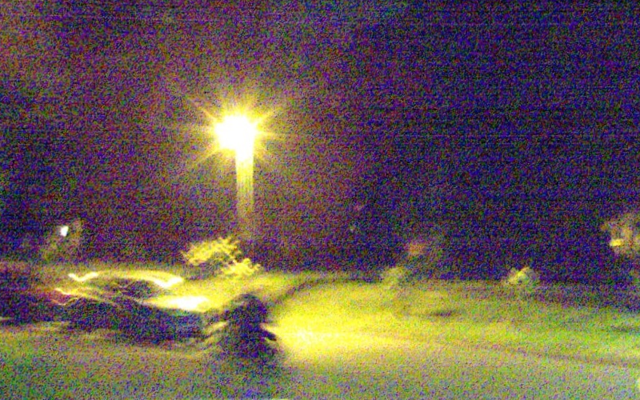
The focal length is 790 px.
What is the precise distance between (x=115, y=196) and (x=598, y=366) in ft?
109

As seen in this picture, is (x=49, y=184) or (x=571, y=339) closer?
(x=571, y=339)

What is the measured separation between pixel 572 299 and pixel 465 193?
6.91 metres

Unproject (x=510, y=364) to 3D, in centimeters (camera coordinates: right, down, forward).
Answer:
(339, 283, 1385)

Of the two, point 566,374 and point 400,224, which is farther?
point 400,224

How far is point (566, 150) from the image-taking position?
30.2 metres

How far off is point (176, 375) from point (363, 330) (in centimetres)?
1077

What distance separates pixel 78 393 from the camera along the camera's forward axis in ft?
35.3

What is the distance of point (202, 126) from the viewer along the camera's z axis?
4324 cm

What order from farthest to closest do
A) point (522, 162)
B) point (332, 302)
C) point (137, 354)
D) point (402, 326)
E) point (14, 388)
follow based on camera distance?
point (522, 162), point (332, 302), point (402, 326), point (137, 354), point (14, 388)

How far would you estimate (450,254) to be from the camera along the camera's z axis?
31.4m

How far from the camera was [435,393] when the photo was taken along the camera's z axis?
10.3 meters

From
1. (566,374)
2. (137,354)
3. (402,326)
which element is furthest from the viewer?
(402,326)

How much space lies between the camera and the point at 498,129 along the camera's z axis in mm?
31779

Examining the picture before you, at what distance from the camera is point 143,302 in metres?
17.6

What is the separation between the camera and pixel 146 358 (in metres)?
14.0

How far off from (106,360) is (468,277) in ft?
65.4

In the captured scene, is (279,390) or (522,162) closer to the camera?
(279,390)

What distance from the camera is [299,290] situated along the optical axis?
29450 mm

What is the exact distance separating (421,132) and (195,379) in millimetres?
24045

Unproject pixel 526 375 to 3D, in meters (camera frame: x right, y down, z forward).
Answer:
(3.20, 2.63, 11.93)

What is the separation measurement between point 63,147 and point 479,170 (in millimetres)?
19280

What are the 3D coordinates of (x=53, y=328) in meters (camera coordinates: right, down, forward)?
(-6.49, 3.15, 21.47)
